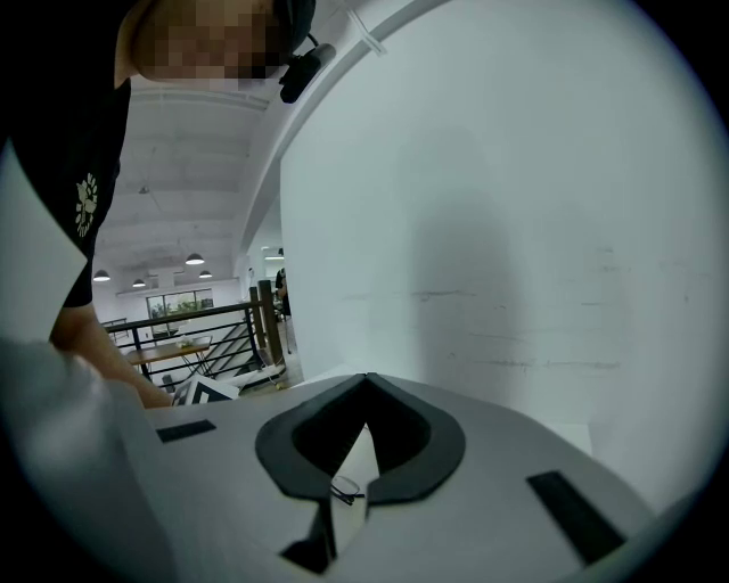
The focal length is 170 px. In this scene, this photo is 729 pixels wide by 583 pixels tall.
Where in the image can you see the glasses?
[342, 492]

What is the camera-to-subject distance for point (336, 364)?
773mm

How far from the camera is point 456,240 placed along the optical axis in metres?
0.34

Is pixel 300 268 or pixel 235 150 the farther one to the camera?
pixel 235 150

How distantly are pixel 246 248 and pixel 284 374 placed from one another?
8.954 feet

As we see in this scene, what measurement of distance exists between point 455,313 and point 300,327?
0.96 meters

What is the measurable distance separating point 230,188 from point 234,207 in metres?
0.75

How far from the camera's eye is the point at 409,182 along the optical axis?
1.313 ft

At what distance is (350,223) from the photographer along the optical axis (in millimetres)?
584

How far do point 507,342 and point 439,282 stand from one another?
0.639 feet

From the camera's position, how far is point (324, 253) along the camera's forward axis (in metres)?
0.73

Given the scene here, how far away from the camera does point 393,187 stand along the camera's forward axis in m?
0.44

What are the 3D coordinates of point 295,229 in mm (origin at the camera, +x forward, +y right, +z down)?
(937, -421, -356)

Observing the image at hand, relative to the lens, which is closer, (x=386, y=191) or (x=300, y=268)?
(x=386, y=191)

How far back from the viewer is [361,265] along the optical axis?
56.5 cm

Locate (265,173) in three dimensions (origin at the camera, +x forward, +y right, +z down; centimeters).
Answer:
(121.7, -89.3, -102.7)

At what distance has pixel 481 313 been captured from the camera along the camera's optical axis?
0.32 meters
